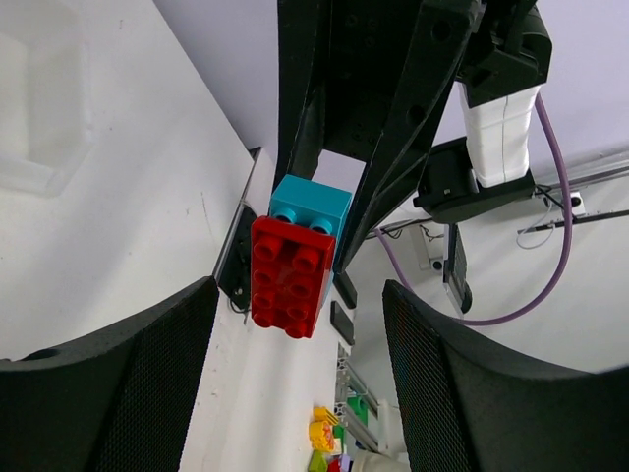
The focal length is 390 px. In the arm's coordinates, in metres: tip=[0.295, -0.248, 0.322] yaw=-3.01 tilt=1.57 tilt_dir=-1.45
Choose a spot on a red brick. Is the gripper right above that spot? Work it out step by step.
Red brick: pixel (290, 278)
Where the gripper would land: (297, 284)
Error right in the picture ≈ 0.004 m
Error up in the picture ≈ 0.007 m
Picture right, in the arm's axes = (cos(yaw), sin(yaw)) = (cos(-3.01), sin(-3.01)) = (-0.991, -0.131)
Picture up, in the arm's axes = (-sin(yaw), cos(yaw)) = (0.131, -0.991)
Move = error right × picture right + error up × picture up = 0.004 × (-0.991, -0.131) + 0.007 × (0.131, -0.991) = (-0.003, -0.007) m
Goal = tip + move = (0.295, -0.248) + (-0.003, -0.007) = (0.292, -0.255) m
Length of the move = √((-0.003)² + (-0.007)²) = 0.008 m
Lined up (within 0.02 m)? 0.008 < 0.02, so yes
